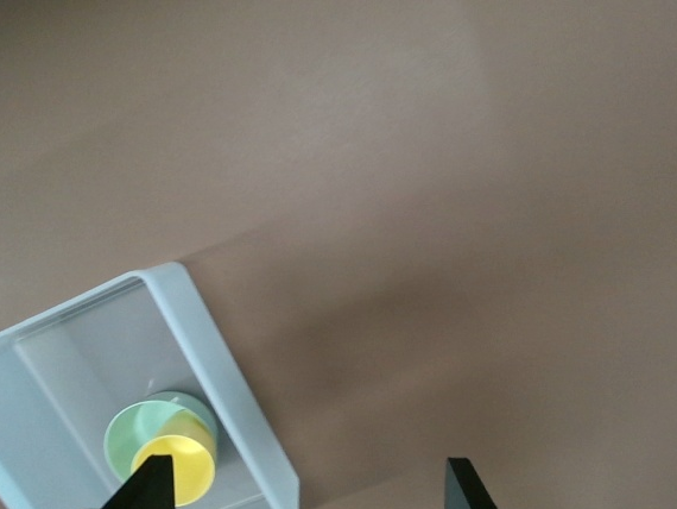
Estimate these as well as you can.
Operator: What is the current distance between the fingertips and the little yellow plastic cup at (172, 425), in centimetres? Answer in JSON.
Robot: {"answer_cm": 35.7}
